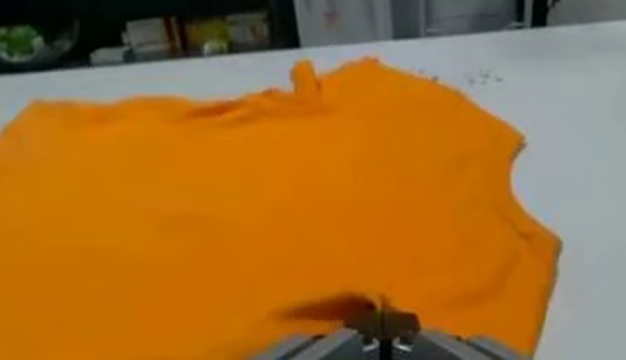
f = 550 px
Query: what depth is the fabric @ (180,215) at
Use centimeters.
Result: Its depth is about 44.0 cm.
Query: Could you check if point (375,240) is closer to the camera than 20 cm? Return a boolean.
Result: false
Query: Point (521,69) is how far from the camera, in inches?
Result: Around 23.8 in.
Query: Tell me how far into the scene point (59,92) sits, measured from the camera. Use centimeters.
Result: Roughly 75.4 cm.
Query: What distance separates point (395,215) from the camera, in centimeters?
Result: It's 39.8 cm away.
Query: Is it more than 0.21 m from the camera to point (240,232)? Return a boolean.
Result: true
